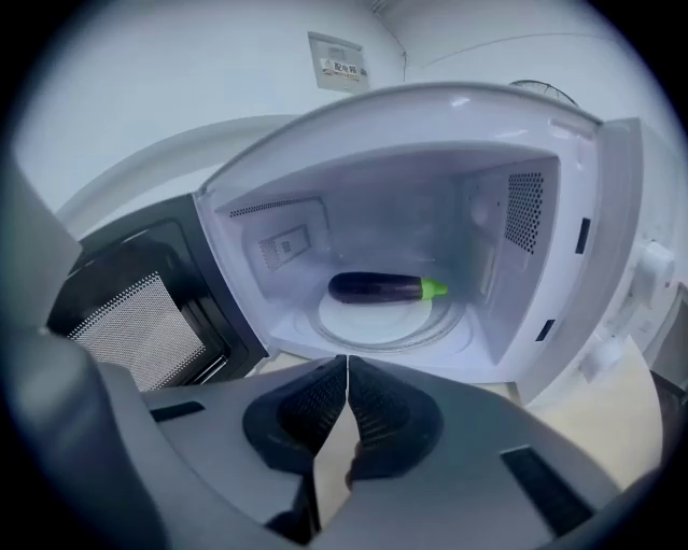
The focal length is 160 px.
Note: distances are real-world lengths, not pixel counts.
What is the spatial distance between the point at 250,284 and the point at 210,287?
0.052 meters

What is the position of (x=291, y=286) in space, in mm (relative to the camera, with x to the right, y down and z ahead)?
(-95, 21, 285)

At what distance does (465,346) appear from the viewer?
0.147 meters

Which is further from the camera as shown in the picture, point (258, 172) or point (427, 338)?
point (427, 338)

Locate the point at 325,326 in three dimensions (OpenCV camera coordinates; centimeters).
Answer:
(-2.6, 7.3, 22.4)

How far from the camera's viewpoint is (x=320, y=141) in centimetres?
8.1

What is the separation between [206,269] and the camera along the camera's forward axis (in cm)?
15.6

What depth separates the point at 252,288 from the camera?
207mm

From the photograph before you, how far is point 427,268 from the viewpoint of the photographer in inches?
11.94

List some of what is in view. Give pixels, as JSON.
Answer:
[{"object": "round glass plate", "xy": [366, 320]}, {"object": "dark purple eggplant", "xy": [382, 287]}]

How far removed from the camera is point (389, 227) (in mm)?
334

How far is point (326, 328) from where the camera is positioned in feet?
0.722

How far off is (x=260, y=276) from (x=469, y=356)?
283 millimetres

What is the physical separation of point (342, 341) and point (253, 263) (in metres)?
0.161

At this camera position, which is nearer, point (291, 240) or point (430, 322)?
point (430, 322)

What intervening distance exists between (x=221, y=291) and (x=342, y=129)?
0.206 m

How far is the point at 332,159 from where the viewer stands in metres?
0.086

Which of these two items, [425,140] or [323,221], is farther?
[323,221]
